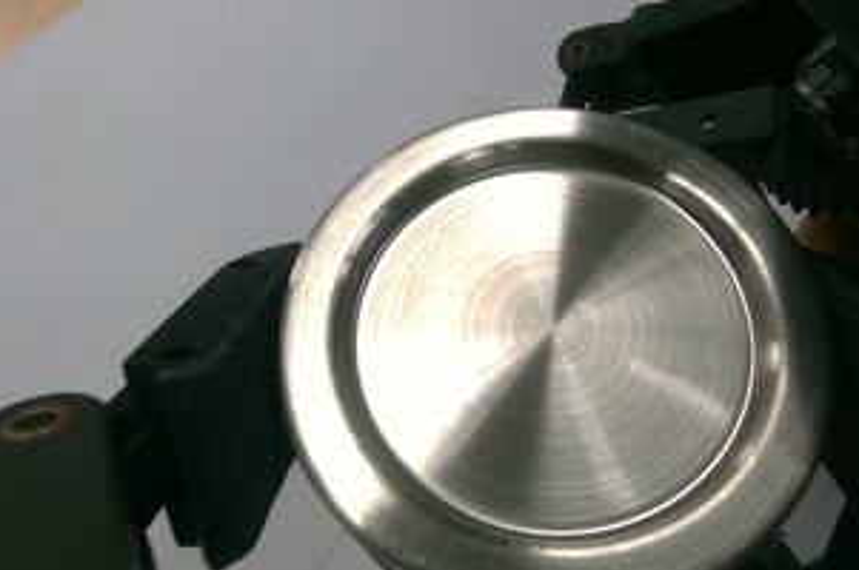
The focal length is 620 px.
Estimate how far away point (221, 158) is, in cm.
28.9
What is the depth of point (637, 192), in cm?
8.9
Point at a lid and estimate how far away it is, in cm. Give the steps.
Location: (552, 346)
Opposite edges: (283, 370), (826, 370)
Size in the image = 826 - 283 = 543 px
Physical size ~ 7.1 cm
Depth = focal length * physical size / size in the image = 620 * 7.1 / 543 = 8.1 cm
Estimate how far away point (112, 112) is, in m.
0.304
